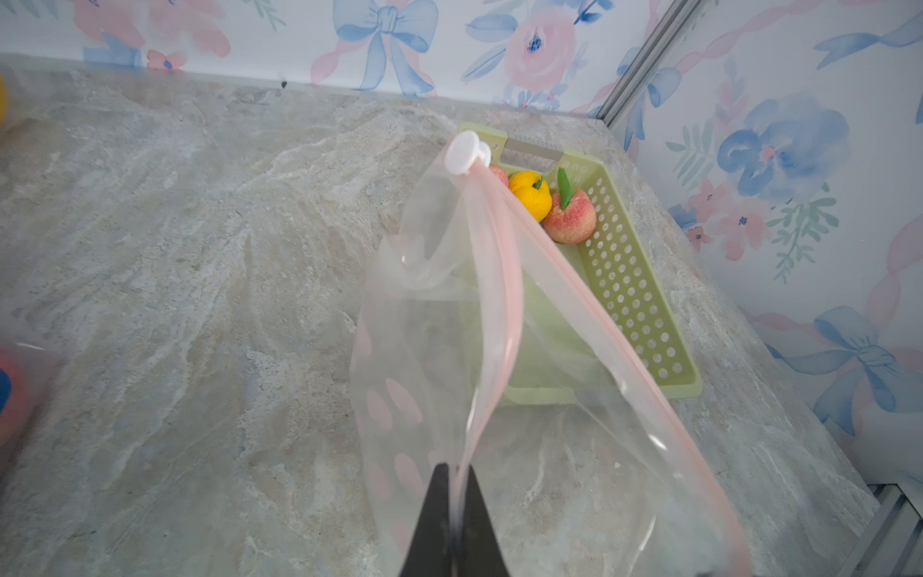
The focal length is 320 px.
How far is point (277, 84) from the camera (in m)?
0.431
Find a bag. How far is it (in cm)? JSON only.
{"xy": [604, 497], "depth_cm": 30.1}
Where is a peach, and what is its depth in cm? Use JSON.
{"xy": [568, 225], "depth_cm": 41.0}
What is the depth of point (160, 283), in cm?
26.5
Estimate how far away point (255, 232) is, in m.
0.312
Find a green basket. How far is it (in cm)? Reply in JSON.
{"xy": [617, 273], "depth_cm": 39.7}
